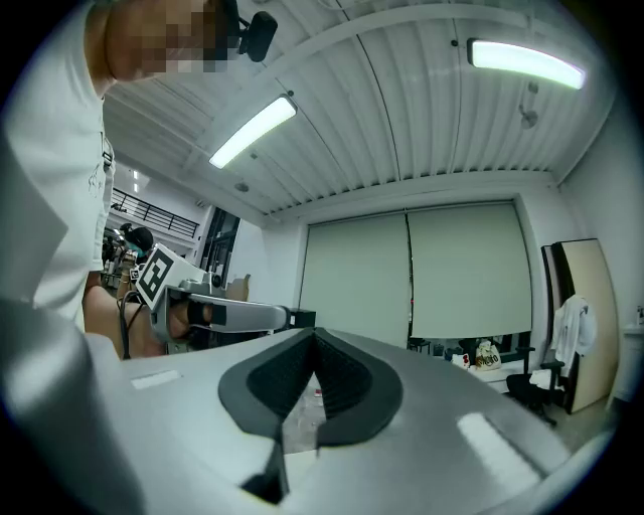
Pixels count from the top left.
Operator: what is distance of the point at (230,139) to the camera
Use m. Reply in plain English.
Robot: It's roughly 1.14m from the lens.
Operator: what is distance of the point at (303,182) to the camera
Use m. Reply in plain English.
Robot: It's roughly 2.31m from the lens.
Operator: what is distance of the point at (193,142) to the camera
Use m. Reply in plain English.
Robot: It's roughly 1.39m from the lens.
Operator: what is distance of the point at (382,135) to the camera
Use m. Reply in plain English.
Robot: It's roughly 1.36m from the lens.
